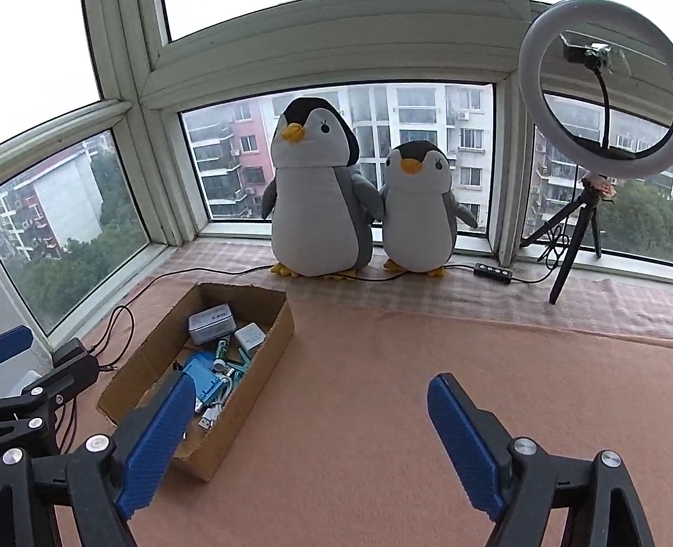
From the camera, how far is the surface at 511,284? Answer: 51.4 cm
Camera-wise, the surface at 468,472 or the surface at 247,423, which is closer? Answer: The surface at 468,472
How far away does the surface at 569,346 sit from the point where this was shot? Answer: 38.6 cm
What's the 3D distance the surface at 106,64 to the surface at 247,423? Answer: 74.0 cm
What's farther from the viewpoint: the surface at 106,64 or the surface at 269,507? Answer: The surface at 106,64
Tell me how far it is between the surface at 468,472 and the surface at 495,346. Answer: 37.9 cm
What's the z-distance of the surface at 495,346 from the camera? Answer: 41.1 cm
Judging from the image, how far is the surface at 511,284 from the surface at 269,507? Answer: 48.9 cm
